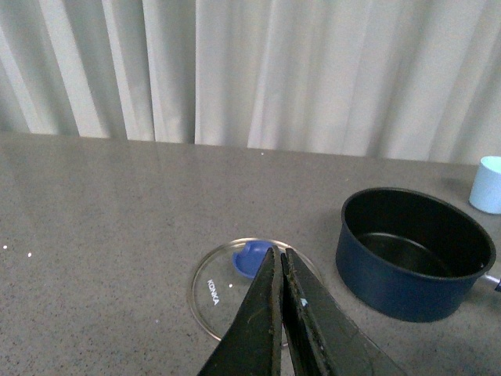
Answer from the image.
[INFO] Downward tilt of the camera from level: 31 degrees
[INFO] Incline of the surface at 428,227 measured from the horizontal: 89 degrees
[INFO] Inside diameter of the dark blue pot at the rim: 6.3 in
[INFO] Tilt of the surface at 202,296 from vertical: 88 degrees
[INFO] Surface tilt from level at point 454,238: 90 degrees
